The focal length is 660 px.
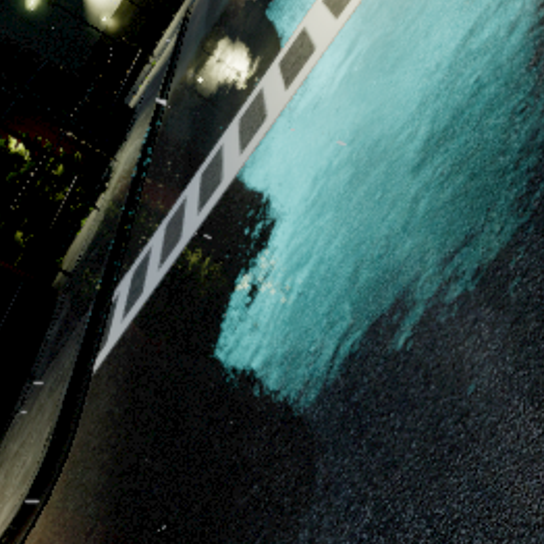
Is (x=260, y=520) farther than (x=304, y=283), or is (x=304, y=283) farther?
(x=304, y=283)

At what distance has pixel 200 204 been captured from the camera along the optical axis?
12.2 metres

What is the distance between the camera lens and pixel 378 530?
160 inches

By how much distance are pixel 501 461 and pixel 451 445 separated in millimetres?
385

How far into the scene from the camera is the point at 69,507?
993 cm

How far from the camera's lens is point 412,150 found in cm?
590

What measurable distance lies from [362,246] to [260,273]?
83.2 inches

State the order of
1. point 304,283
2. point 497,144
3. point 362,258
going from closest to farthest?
point 497,144
point 362,258
point 304,283

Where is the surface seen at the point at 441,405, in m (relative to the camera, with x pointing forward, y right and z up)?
(4.07, 0.99, -0.76)

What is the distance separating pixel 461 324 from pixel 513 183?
1.02 m

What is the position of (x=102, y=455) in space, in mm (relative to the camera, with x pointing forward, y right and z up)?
(9753, -2396, -2514)

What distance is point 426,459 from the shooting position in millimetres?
3978

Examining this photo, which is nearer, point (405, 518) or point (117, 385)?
point (405, 518)

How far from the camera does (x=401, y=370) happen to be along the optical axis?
4.56m

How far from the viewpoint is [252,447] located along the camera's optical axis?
5.91 meters

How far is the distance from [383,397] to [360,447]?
1.16 ft

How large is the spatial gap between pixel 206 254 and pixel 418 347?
6.06 meters

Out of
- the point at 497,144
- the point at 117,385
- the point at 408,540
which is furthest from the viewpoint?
the point at 117,385

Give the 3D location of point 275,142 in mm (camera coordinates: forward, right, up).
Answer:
(9916, 44, 2017)

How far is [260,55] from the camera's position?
14430mm

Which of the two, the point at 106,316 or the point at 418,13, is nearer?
the point at 418,13

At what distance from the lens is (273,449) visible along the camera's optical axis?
5.58m

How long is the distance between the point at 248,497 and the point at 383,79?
455 centimetres
